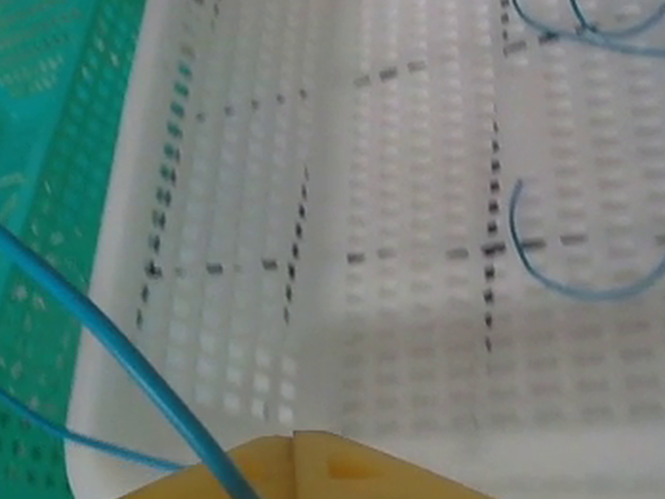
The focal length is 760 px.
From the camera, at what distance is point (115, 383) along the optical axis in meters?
0.26

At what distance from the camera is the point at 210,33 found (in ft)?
1.10

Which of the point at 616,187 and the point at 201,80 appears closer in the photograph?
the point at 616,187

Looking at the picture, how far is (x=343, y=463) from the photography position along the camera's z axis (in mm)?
83

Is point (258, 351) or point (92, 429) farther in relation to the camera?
point (258, 351)

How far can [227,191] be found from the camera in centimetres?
32.2

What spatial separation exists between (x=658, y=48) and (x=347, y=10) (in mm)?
168

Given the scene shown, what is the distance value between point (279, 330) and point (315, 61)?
0.14 m

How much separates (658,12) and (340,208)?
157mm

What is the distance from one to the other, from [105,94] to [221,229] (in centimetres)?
12.2

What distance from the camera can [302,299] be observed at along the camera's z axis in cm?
33.5

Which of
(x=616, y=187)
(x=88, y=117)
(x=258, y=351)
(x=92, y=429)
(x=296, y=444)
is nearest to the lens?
(x=296, y=444)

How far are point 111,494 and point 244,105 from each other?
0.18 metres

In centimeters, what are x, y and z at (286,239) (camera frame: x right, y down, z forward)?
(-2.1, -0.5, 34.2)

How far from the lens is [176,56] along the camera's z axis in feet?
1.04

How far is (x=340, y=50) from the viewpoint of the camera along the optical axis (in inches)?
15.61

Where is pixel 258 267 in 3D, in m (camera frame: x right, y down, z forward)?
(-0.032, 0.008, 0.325)

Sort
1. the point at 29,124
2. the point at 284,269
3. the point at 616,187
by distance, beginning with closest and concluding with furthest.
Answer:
the point at 616,187 < the point at 284,269 < the point at 29,124

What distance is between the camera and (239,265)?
12.51 inches

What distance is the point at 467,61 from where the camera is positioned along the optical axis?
0.35m

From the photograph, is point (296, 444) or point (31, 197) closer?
point (296, 444)

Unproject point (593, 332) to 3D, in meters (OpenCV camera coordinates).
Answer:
(0.092, 0.029, 0.275)

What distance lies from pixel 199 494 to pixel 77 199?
309mm
